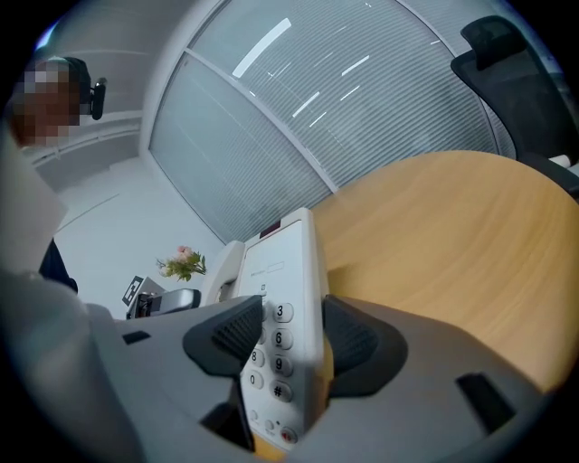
Distance from camera: which is greater, the spot at (197,153) or the spot at (197,181)?
a: the spot at (197,153) b: the spot at (197,181)
Answer:
b
From where this photo was taken, how far away is the spot at (189,123)?
a: 73.5 cm b: 34.0 cm
Answer:
a
Distance from camera to the spot at (203,165) minus distance to the spot at (374,186): what is it?
a: 31.6 cm b: 47.9 cm c: 20.9 cm
Answer:
b
Is the spot at (220,222) less than 60 cm away from where the picture was taken?
a: Yes b: No
Answer:
b
what is distance of the spot at (394,282) to the camera
a: 9.9 cm b: 20.5 cm c: 14.2 cm d: 6.8 cm
Answer:
c
